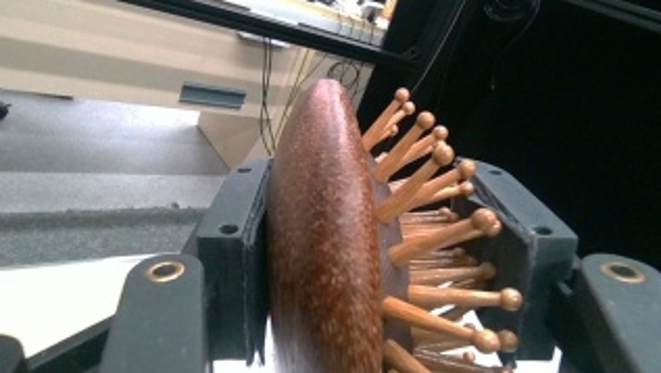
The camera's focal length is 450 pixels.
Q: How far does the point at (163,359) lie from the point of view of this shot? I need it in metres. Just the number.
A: 0.05
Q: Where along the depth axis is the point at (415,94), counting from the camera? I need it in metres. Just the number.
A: 1.32
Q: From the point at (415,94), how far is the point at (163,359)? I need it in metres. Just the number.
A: 1.33
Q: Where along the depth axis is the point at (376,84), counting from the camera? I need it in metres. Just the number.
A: 1.38
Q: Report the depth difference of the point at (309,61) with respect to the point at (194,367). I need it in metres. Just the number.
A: 1.44
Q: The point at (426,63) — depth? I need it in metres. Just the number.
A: 1.29
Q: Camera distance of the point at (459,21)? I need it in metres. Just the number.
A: 1.24
